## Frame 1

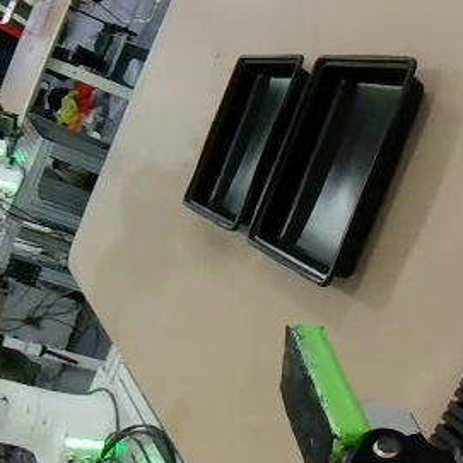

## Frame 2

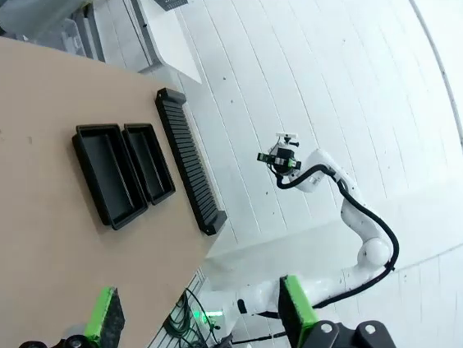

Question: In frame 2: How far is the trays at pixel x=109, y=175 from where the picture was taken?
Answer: About 54.6 cm

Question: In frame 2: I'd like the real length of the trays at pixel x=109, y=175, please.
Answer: About 18.8 cm

